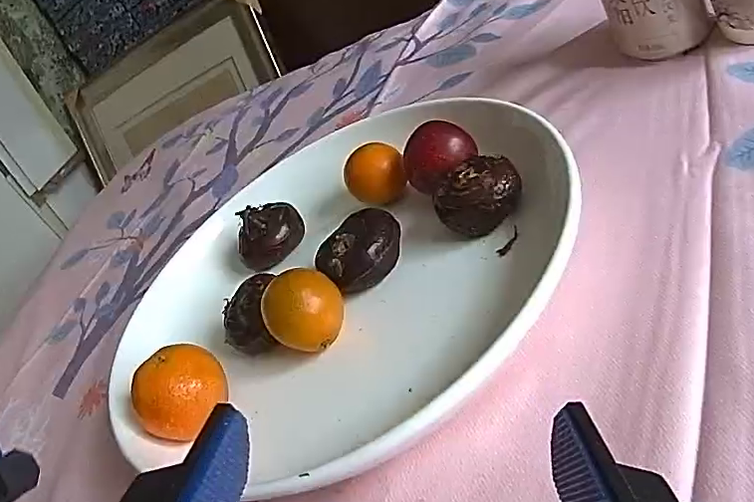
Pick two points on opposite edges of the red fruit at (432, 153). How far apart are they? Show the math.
Physical size ~ 3.7 cm
Edges: (407, 176), (461, 128)
Apparent size = sqrt((461 - 407)**2 + (176 - 128)**2) = 72 px
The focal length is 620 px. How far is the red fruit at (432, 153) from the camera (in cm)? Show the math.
Distance = focal length * physical size / apparent size = 620 * 3.7 / 72 = 31.9 cm
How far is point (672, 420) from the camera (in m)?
0.18
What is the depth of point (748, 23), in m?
0.29
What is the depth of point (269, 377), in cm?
28.3
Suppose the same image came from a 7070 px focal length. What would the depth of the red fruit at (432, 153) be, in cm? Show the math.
Distance = focal length * physical size / apparent size = 7070 * 3.7 / 72 = 363.3 cm
